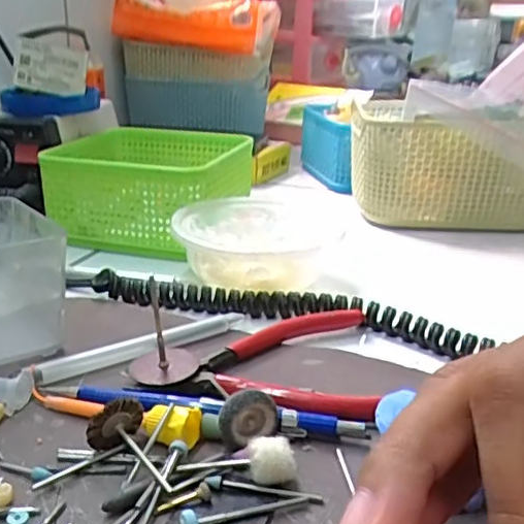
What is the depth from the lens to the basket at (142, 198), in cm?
50.1
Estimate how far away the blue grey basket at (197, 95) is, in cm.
73.7
